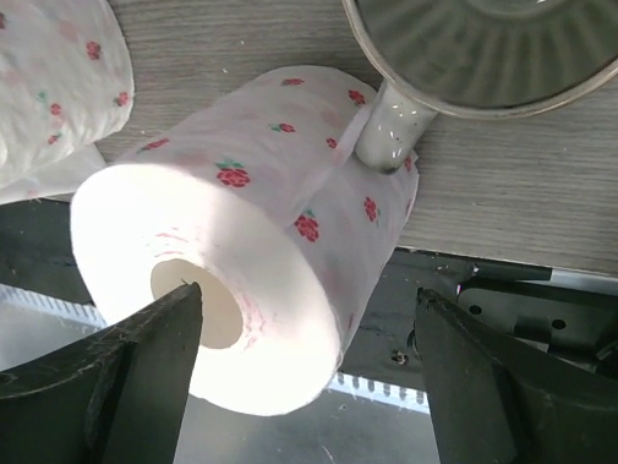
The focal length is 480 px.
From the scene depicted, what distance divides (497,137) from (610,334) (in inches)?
4.38

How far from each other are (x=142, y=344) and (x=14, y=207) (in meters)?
0.35

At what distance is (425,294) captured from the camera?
13.3 centimetres

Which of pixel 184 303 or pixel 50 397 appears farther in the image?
pixel 184 303

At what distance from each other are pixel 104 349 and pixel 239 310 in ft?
0.24

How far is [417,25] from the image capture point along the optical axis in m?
0.17

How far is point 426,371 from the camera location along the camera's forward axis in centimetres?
13.0

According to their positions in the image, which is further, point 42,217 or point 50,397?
point 42,217

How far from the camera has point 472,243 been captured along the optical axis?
0.799ft

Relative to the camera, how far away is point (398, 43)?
5.93 inches

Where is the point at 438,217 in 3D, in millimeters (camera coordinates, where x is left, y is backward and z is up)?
(-66, -244, 7)

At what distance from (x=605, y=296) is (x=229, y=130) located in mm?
192

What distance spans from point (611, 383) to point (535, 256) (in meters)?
0.17

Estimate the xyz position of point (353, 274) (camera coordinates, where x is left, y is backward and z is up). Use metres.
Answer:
(-0.014, -0.155, -0.014)

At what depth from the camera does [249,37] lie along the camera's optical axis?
0.761 ft

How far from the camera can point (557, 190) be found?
0.700 ft

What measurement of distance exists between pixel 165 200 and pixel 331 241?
2.05 inches

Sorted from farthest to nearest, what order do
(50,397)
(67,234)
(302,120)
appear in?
1. (67,234)
2. (302,120)
3. (50,397)

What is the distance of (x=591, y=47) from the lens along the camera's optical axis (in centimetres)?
15.5

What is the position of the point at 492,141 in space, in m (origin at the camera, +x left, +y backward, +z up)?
(-0.082, -0.214, 0.041)

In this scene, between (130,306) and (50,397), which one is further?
(130,306)

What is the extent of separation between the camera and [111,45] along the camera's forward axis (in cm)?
25.2

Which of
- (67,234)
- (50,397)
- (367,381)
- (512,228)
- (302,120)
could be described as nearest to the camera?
(50,397)
